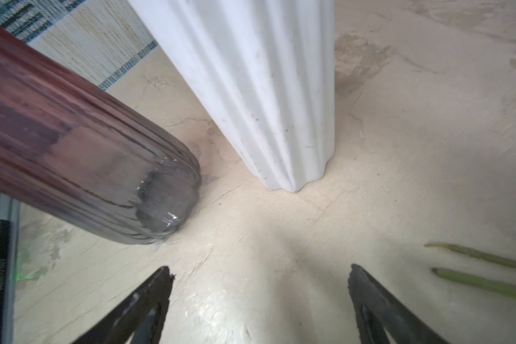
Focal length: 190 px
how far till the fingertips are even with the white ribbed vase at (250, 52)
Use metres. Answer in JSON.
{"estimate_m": 0.028}
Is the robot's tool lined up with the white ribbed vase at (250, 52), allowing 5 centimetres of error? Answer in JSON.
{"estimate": false}
